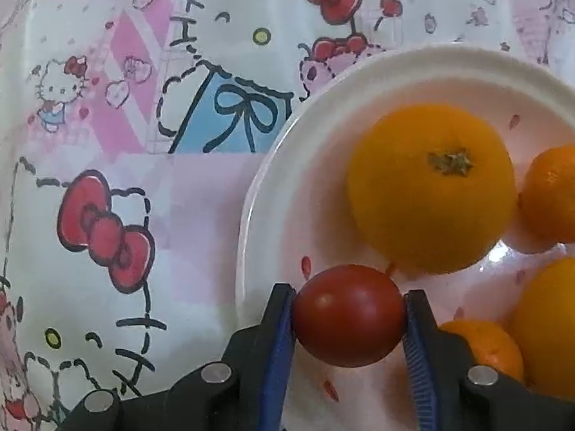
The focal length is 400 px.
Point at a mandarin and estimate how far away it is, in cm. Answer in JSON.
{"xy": [565, 191], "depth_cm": 15.1}
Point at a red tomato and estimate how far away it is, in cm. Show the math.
Position in the image: (350, 314)
Edge pixels: (292, 315), (405, 315)
Span in pixels = 405 - 292 = 113 px
Physical span ≈ 3.2 cm
Distance = focal length * physical span / span in pixels = 400 * 3.2 / 113 = 11.3 cm
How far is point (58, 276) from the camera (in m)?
0.115
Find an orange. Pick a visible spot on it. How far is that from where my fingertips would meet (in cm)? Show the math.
Where the fingertips would meet: pixel (346, 302), depth ≈ 13.1 cm
Orange: pixel (432, 189), depth ≈ 12.0 cm
Forward = object depth - fingertip depth = 12.0 - 13.1 = -1.1 cm
Right of the fingertips ≈ 2.7 cm
Down from the fingertips ≈ -3.8 cm
Distance = sqrt(forward^2 + right^2 + down^2) = sqrt((-1.1)^2 + 2.7^2 + (-3.8)^2) = 4.8 cm
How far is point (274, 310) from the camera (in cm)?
10.3
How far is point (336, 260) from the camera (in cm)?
15.4
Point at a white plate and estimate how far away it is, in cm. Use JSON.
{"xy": [296, 223], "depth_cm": 14.7}
